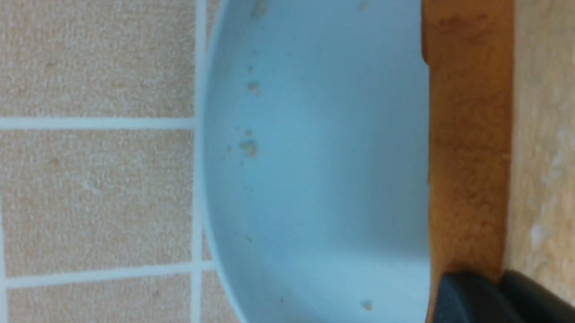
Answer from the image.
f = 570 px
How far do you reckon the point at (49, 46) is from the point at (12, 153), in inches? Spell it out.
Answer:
one inch
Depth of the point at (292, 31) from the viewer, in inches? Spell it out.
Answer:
six inches
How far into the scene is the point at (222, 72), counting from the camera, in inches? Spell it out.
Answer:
five inches
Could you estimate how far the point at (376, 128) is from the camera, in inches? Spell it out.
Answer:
six inches
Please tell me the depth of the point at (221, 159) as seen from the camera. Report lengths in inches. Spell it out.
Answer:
six inches
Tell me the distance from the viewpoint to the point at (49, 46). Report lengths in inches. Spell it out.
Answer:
five inches
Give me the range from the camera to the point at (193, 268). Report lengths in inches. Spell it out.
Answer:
six inches
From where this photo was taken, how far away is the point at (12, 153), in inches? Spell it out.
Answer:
five inches
